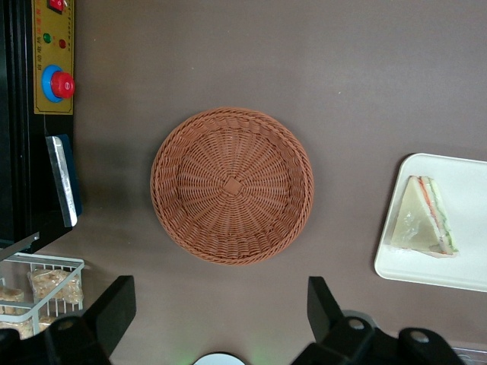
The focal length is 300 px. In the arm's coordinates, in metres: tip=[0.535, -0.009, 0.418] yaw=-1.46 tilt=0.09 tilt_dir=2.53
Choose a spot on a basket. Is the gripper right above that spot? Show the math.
Basket: pixel (232, 188)
Going straight down, the gripper lands at: (250, 164)
Error right in the image ≈ -0.035 m
Error up in the image ≈ -0.045 m
Image right, in the arm's axes = (cos(yaw), sin(yaw)) = (cos(-1.46), sin(-1.46)) = (0.111, -0.994)
Image up, in the arm's axes = (-sin(yaw), cos(yaw)) = (0.994, 0.111)
Move = error right × image right + error up × image up = -0.035 × (0.111, -0.994) + (-0.045) × (0.994, 0.111) = (-0.049, 0.030) m
New position = tip + move = (0.535, -0.009) + (-0.049, 0.030) = (0.486, 0.021) m
Distance to move = √((-0.049)² + 0.030²) = 0.057 m
Lined up (within 0.02 m)? 0.057 ≥ 0.02, so no
